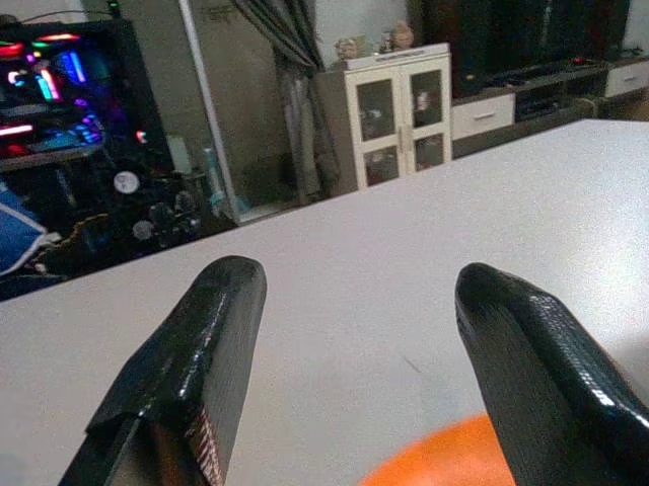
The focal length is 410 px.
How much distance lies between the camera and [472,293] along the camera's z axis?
91mm

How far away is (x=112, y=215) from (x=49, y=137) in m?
0.32

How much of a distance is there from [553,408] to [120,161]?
0.97 meters

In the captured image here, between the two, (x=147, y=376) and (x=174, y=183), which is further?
(x=174, y=183)

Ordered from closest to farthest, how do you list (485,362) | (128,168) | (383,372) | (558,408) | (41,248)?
(558,408)
(485,362)
(383,372)
(41,248)
(128,168)

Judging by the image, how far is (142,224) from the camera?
2.984ft

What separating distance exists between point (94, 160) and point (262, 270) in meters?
0.93

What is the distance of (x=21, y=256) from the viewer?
658 mm

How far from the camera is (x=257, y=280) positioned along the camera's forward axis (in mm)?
96

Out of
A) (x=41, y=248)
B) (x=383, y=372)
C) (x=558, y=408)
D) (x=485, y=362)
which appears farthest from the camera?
(x=41, y=248)

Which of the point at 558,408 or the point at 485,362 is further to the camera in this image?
the point at 485,362

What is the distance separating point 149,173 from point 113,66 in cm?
32.8

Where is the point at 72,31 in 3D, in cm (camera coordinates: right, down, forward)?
(-58.7, -48.3, 94.7)

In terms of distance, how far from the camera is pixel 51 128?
39.49 inches

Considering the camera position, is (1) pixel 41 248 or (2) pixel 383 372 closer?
(2) pixel 383 372

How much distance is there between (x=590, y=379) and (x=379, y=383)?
250 millimetres

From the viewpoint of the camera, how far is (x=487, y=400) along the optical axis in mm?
89

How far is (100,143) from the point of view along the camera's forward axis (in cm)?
98.3

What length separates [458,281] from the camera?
101 mm

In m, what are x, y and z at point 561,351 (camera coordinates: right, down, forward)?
(0.036, 0.017, 0.064)

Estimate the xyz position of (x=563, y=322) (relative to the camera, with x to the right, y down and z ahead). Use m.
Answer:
(0.039, 0.013, 0.069)

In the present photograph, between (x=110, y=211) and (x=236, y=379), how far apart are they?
923mm

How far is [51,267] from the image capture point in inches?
27.31
